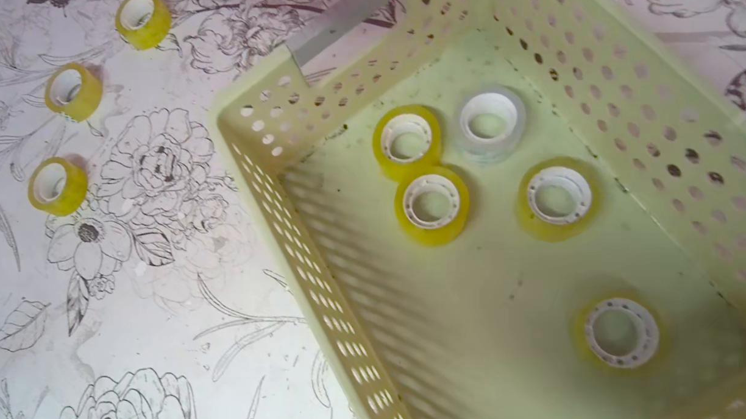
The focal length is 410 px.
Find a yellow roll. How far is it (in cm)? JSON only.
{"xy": [74, 93], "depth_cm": 40.3}
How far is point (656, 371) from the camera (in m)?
0.23
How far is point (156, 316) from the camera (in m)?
0.32
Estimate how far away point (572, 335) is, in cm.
24.9
